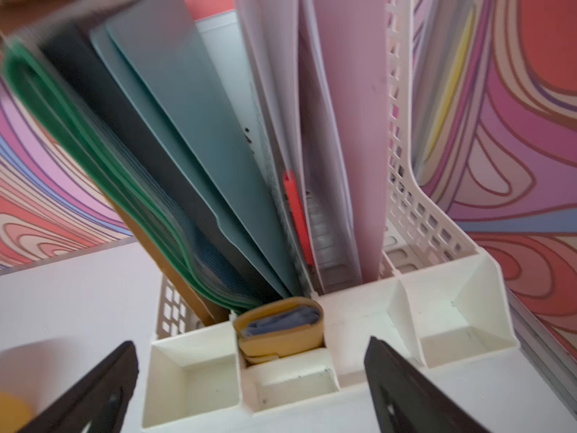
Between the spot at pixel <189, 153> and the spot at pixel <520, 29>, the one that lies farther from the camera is the spot at pixel <520, 29>.
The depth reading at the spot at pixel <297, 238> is 21.9 cm.
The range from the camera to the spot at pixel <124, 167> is 12.2 cm.
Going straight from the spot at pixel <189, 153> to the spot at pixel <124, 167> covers 3.6 cm.
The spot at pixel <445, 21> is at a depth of 30.6 cm.
